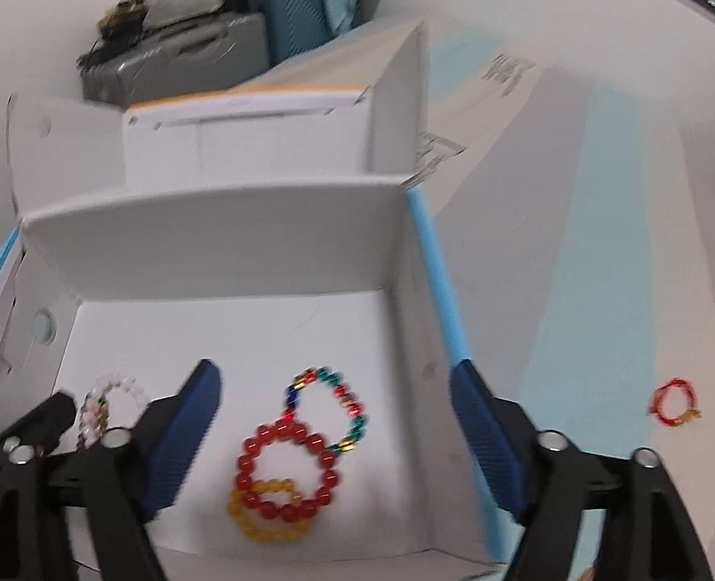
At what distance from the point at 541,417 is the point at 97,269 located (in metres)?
0.402

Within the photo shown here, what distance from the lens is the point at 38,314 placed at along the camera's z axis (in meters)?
0.234

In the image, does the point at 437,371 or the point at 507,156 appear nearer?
the point at 437,371

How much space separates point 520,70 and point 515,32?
0.243 metres

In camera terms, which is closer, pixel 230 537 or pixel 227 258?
pixel 230 537

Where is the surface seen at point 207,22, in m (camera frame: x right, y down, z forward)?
(-0.355, -0.644, 0.645)

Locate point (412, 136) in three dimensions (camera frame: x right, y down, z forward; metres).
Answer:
(0.040, -0.109, 0.240)

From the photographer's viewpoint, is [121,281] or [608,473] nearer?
[608,473]

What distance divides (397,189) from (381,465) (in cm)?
19.2

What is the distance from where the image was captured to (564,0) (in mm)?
678

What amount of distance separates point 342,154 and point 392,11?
0.985 m

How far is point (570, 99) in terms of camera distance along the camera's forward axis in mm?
691

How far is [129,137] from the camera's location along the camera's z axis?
39.2 centimetres

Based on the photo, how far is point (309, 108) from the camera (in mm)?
414

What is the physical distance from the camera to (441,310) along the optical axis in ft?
0.596

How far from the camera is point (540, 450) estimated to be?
2.73 inches

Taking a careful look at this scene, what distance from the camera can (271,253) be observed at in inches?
10.92
